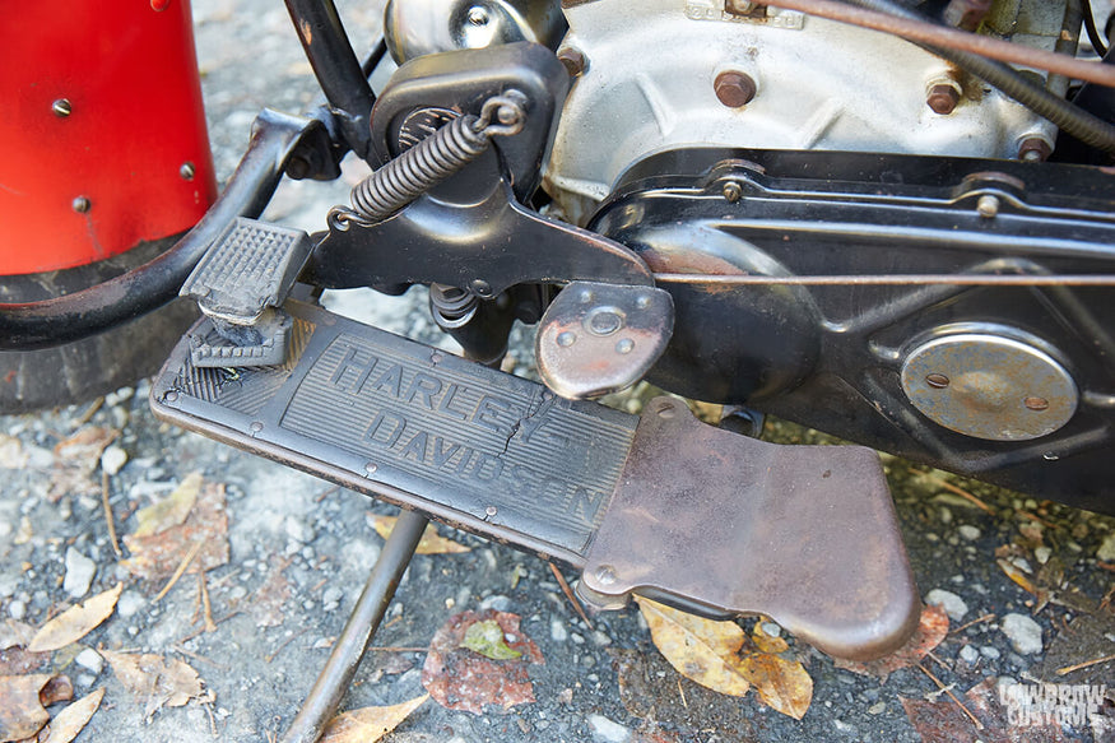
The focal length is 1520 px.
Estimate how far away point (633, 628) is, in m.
0.930
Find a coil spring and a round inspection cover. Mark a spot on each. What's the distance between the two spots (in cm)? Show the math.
Coil spring: pixel (419, 168), depth: about 78.3 cm
Round inspection cover: pixel (989, 386), depth: about 75.4 cm
Difference across the image: about 30.6 cm
Depth difference = 78.3 - 75.4 = 2.9 cm
Straight-line distance = sqrt(difference across the image^2 + depth difference^2) = sqrt(30.6^2 + 2.9^2) = 30.7 cm
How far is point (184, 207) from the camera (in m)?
1.000
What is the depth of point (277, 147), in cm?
90.1
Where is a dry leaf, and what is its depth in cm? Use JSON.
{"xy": [475, 669], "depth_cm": 91.1}
